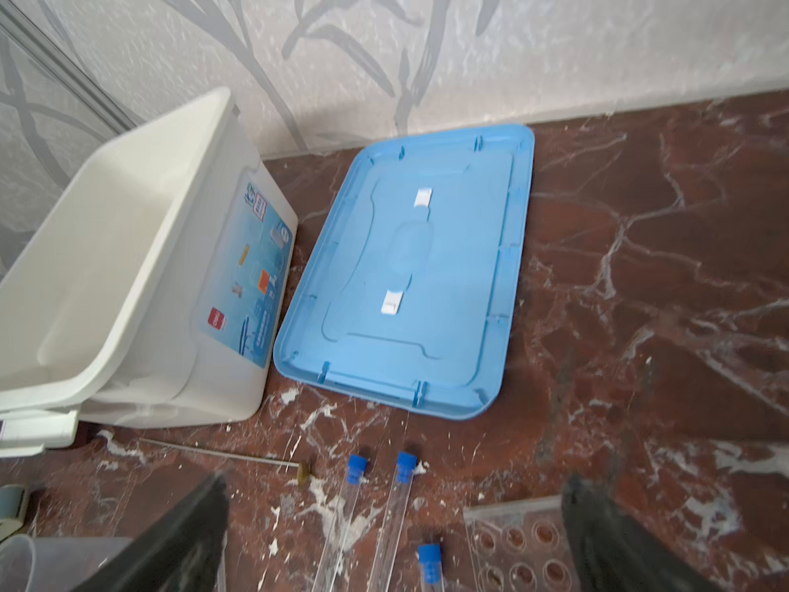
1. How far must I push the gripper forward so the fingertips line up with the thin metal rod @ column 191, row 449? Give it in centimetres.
The thin metal rod @ column 191, row 449: 19.8 cm.
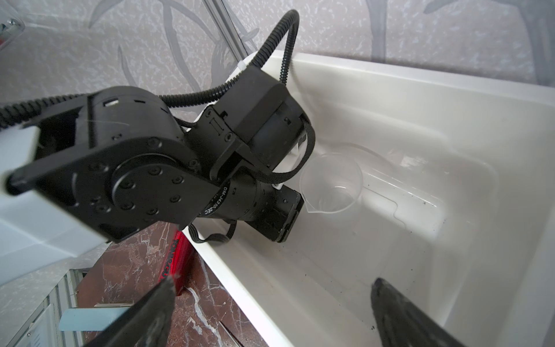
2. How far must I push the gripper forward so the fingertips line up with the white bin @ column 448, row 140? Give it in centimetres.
The white bin @ column 448, row 140: 11.8 cm.
